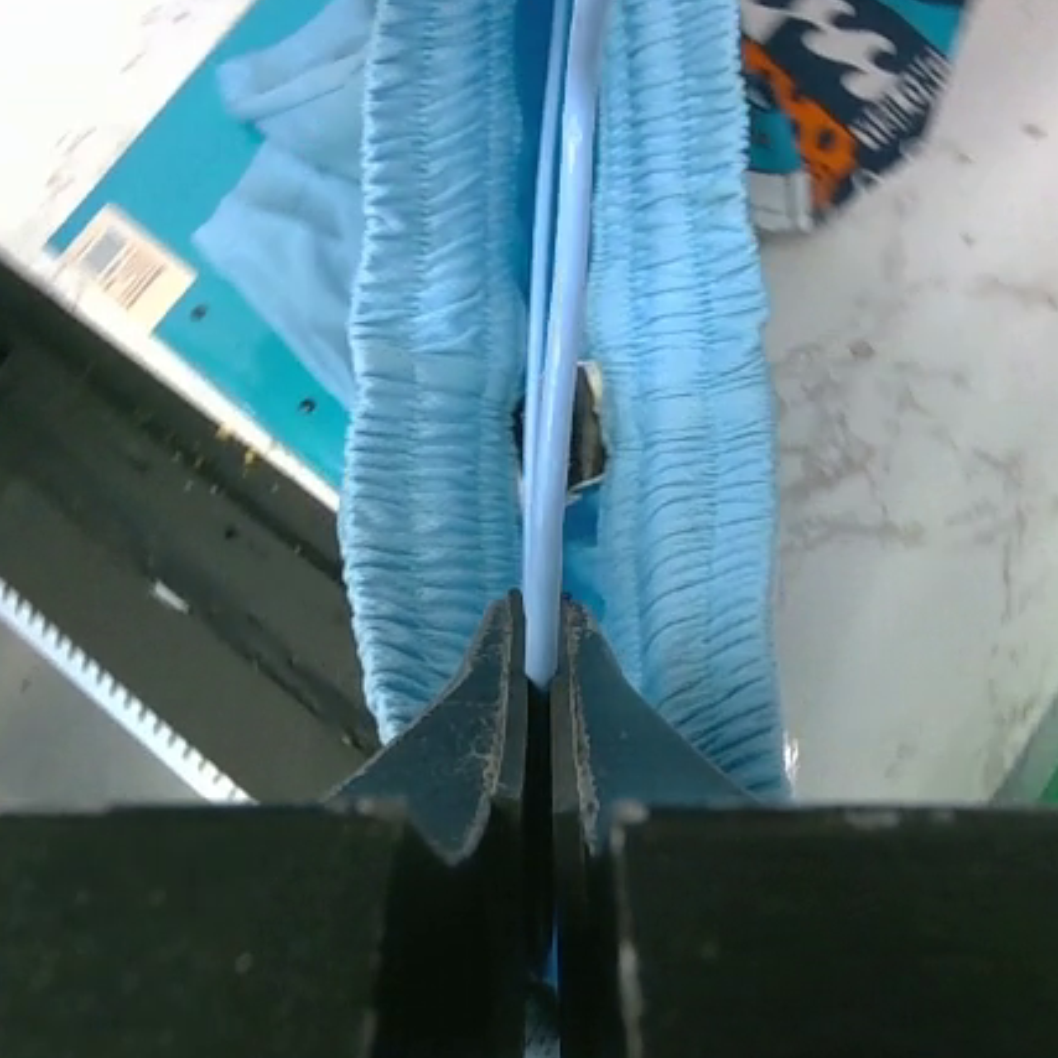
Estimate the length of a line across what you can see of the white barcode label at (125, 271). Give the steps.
Real size ≈ 4.2 cm
Edges: (106, 296), (152, 238)
Size in the image = sqrt((152 - 106)^2 + (296 - 238)^2) = 74 px
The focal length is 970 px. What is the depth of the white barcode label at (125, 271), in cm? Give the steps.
Distance = focal length * real size / size in the image = 970 * 4.2 / 74 = 55.1 cm
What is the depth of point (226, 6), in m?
0.603
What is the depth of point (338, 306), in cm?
51.6
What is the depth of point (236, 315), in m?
0.524
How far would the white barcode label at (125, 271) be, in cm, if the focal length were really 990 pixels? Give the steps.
Distance = focal length * real size / size in the image = 990 * 4.2 / 74 = 56.2 cm
